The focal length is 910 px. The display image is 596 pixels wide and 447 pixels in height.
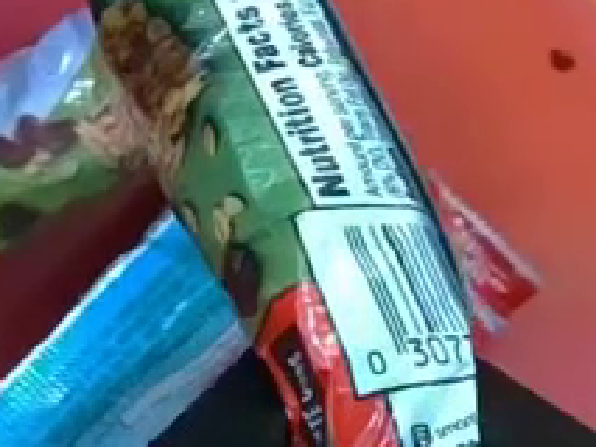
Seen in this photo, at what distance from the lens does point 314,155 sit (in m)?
0.097

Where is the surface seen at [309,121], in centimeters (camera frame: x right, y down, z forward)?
(0.1, -1.1, 9.9)

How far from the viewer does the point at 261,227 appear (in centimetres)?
9.4

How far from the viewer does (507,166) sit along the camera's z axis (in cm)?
21.1

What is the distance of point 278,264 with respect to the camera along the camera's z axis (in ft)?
0.302

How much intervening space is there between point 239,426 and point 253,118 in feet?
0.117

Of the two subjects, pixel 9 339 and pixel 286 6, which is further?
pixel 9 339

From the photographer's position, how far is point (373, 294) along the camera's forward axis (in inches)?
3.55

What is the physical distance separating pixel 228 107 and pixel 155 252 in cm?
6.8

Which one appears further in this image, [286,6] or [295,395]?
[286,6]

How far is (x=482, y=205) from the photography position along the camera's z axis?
222 mm

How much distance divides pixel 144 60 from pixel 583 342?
0.130 m

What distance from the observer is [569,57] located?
0.175m

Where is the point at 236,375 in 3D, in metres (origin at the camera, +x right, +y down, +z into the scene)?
(-0.006, 0.015, 0.092)

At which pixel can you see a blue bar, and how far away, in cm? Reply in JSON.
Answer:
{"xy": [46, 403], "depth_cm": 15.3}

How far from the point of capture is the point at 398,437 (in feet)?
0.272

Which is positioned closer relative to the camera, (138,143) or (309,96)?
(309,96)
